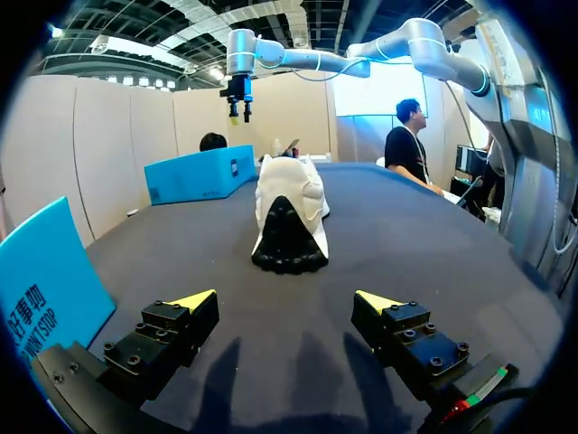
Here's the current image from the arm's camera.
Query: How far does pixel (x=225, y=237) lie from the point of view of this shot? A rough figure will do.
Result: 30 centimeters.
Query: Distance of pixel (x=431, y=171) relative to pixel (x=352, y=265)? A rough figure will do.
Result: 256 centimeters.
Query: What's the depth to pixel (x=268, y=326)? A rough figure will do.
Result: 14 centimeters.
Query: How much further from the lens than pixel (x=338, y=297) is pixel (x=232, y=177)? A rough figure will do.
Result: 39 centimeters.
Query: Quick one: depth of pixel (x=424, y=165)? A rough figure will do.
Result: 116 centimeters.
Query: Camera distance of pixel (x=352, y=265)? A rough figure will do.
Result: 21 centimeters.
